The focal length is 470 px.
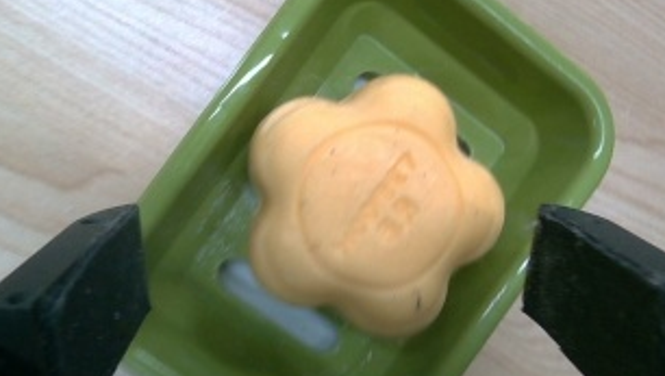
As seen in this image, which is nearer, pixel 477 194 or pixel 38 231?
pixel 477 194

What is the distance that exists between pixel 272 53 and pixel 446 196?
53 mm

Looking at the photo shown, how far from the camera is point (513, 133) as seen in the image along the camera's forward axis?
14.7 cm

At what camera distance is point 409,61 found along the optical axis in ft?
0.477

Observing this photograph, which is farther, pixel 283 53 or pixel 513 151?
pixel 513 151

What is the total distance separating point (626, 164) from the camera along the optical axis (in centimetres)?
16.6

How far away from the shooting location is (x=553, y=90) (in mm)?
132

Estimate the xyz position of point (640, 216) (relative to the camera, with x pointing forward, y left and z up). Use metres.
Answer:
(0.167, -0.106, -0.010)

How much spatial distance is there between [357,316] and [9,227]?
0.359ft

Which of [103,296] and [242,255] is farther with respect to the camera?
[242,255]

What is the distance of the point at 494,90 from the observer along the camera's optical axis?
14.4 cm

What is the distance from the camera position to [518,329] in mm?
160

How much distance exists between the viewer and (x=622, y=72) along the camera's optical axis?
167 mm

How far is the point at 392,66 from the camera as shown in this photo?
0.480ft

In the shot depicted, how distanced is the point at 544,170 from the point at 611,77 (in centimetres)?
5.6

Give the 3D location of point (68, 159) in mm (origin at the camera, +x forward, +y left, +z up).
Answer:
(141, 81, 9)

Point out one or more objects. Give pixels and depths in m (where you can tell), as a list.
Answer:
- soap (372, 218): 0.107 m
- green dish (207, 188)

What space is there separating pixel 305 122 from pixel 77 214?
8.1 centimetres
